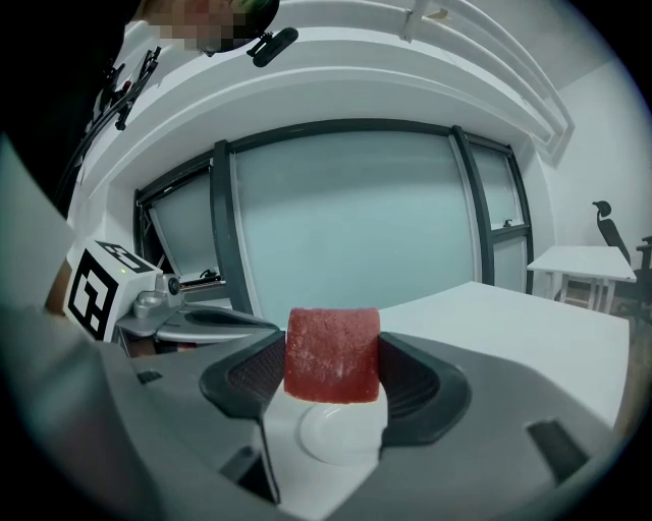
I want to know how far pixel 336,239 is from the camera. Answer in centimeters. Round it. ~86 cm
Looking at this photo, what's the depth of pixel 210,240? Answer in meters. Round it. ~0.96 m
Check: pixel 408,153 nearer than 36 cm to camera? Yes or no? no
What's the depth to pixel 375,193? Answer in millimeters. ~849 mm
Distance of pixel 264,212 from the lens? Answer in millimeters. ~831 mm
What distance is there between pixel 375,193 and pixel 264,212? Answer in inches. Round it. ~26 in
